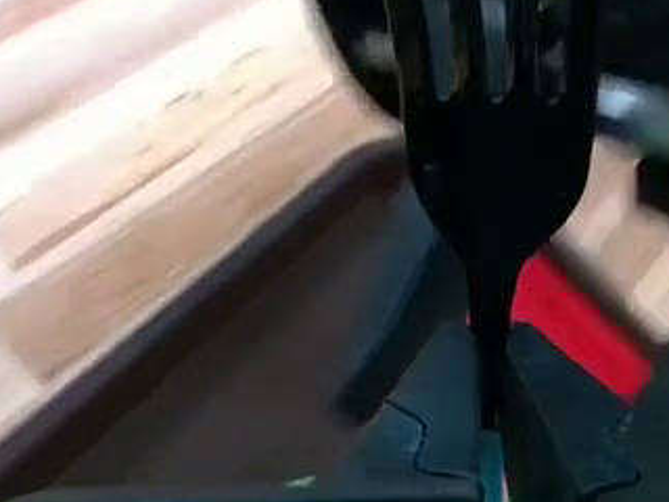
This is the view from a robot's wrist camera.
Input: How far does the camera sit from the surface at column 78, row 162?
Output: It's 0.315 m away.
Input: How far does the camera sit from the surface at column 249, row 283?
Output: It's 0.304 m away.
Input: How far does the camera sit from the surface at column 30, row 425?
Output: It's 0.261 m away.
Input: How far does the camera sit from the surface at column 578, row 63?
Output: It's 0.090 m away.
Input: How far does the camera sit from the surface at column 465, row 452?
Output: It's 0.065 m away.
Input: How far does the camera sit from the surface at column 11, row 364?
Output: It's 0.284 m away.
